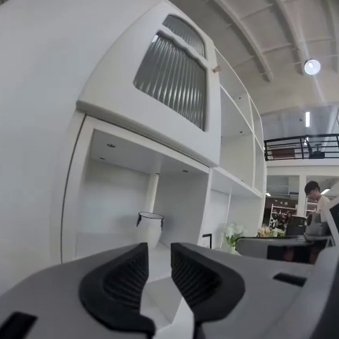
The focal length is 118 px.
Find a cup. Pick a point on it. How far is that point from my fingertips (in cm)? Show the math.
Where the fingertips would meet: pixel (168, 241), depth: about 11.0 cm
Cup: pixel (150, 227), depth: about 30.6 cm
Forward = object depth - fingertip depth = 30.6 - 11.0 = 19.6 cm
Right of the fingertips: about -3.3 cm
Down from the fingertips: about 5.5 cm
Total distance = sqrt(forward^2 + right^2 + down^2) = sqrt(19.6^2 + (-3.3)^2 + 5.5^2) = 20.6 cm
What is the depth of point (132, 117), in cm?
14.5
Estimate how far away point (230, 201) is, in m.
0.848
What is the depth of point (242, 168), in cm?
55.3
